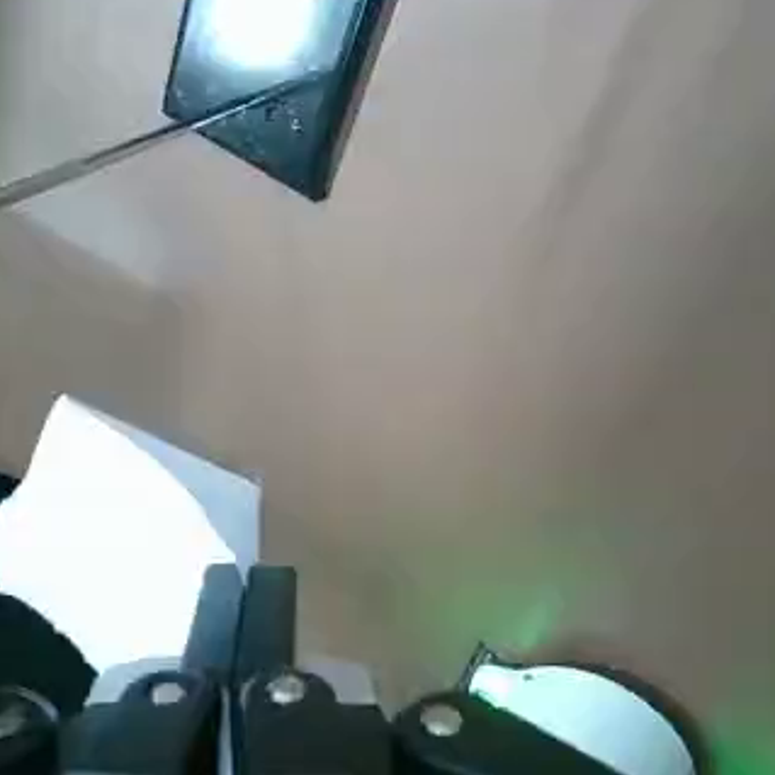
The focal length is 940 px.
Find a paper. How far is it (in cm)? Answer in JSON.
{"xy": [105, 540], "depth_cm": 17.5}
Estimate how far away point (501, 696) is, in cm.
68.6
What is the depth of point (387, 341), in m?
0.644
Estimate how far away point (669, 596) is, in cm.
60.9
